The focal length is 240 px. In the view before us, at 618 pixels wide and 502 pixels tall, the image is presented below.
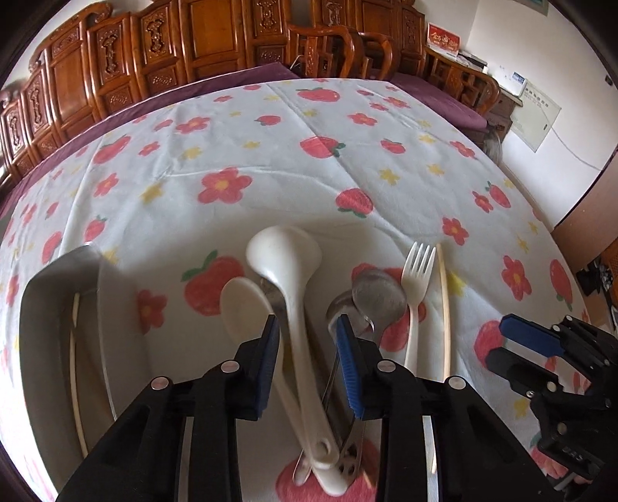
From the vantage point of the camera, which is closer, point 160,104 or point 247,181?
point 247,181

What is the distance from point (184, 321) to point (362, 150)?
0.867 ft

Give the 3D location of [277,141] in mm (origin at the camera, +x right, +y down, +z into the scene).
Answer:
(-39, -149, 263)

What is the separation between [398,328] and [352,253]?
0.226 feet

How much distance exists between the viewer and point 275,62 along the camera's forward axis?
2.501ft

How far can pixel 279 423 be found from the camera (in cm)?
12.4

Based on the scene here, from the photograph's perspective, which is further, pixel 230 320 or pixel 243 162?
pixel 243 162

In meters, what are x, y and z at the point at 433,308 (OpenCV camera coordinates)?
(0.100, 0.037, 0.170)

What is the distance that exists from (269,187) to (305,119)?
0.156 metres

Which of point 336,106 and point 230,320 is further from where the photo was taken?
point 336,106

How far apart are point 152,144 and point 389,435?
0.394 metres

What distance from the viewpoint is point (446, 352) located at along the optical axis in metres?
0.150

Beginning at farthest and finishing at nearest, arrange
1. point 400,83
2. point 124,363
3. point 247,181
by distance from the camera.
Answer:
point 400,83, point 247,181, point 124,363

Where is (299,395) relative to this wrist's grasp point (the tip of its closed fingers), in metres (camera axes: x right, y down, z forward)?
(-0.005, 0.048, 0.001)

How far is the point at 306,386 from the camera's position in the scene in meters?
0.134

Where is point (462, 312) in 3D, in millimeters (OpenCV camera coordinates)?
(131, 43, 169)

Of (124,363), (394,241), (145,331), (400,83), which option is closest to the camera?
(124,363)

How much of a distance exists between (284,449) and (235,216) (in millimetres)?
186

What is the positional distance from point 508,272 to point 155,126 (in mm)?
546

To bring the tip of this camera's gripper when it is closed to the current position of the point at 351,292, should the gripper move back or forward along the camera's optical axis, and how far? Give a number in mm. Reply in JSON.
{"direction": "forward", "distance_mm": 38}

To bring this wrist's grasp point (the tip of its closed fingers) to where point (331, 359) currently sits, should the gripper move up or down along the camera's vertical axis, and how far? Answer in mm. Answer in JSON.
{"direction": "down", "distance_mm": 29}

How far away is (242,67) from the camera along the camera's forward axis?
0.748 metres

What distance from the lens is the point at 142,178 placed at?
0.223 metres

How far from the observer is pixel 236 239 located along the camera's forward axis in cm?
18.8

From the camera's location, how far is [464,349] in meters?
0.153

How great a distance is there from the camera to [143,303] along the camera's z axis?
0.504 feet

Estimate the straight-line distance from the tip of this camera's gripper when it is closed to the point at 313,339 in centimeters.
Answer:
2.8
